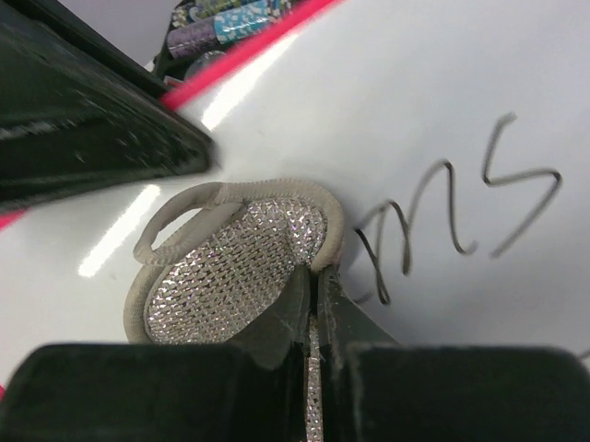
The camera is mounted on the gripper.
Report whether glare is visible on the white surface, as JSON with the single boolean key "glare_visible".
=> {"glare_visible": true}
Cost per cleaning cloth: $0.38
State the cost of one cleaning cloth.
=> $0.38
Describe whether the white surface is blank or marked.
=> It is marked with dark handwritten strokes.
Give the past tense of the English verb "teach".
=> Taught
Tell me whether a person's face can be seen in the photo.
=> No, there isn't one.
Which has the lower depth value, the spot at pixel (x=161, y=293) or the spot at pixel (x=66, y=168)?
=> The spot at pixel (x=66, y=168)
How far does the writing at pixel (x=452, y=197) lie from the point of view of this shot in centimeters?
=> Approximately 15.4 cm
